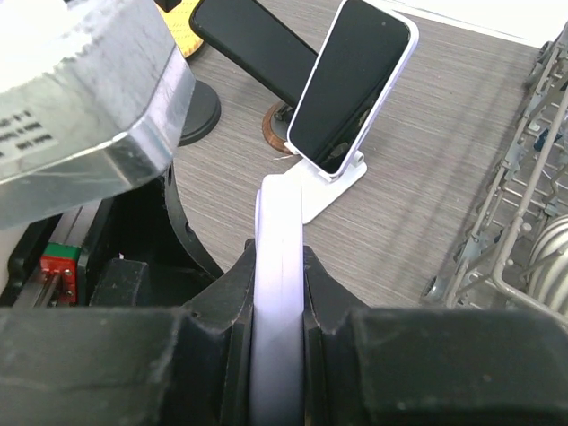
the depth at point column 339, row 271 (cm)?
36.3 cm.
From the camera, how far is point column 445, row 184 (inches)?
15.7 in.
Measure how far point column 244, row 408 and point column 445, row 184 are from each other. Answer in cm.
38.0 cm.
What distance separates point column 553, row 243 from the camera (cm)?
24.7 cm.
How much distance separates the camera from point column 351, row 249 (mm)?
373 mm.
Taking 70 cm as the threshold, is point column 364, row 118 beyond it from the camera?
No.
